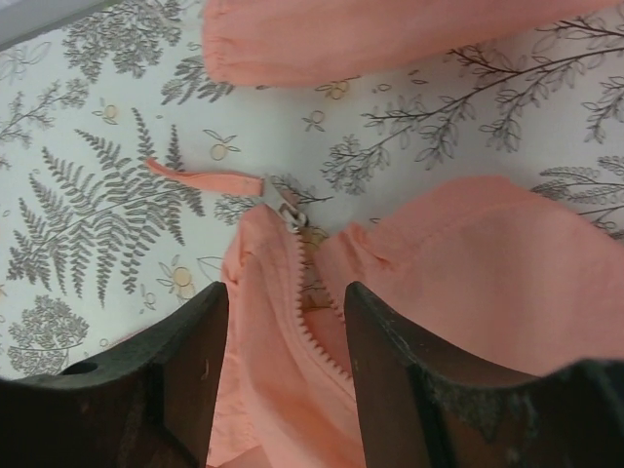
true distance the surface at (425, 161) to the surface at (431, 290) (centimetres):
5.4
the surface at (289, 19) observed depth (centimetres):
16.6
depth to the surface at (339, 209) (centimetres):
18.6
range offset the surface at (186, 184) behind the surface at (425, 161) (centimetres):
3.8
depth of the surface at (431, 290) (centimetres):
15.2
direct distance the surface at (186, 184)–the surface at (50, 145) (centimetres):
10.1
